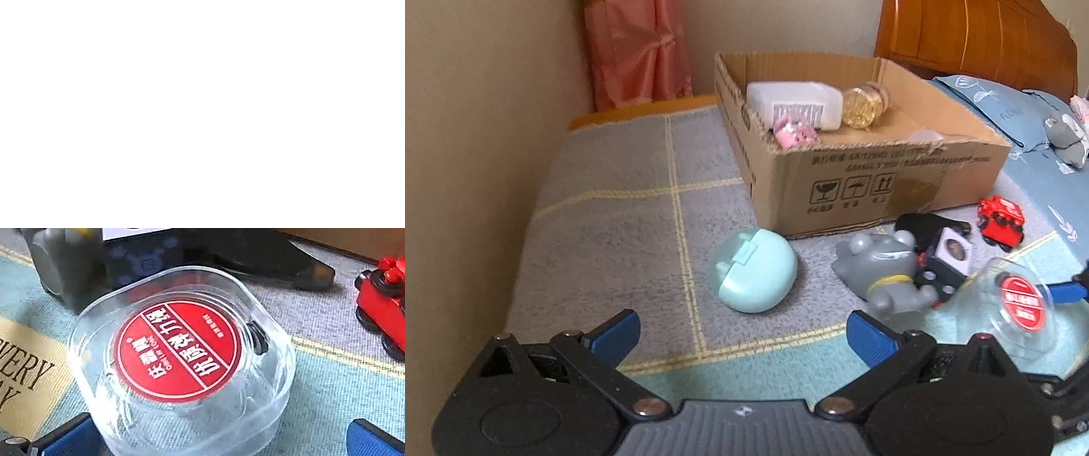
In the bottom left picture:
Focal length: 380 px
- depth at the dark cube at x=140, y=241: 15.7 cm
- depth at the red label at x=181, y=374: 12.2 cm
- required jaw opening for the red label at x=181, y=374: 4.4 cm
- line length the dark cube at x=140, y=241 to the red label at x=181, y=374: 6.7 cm
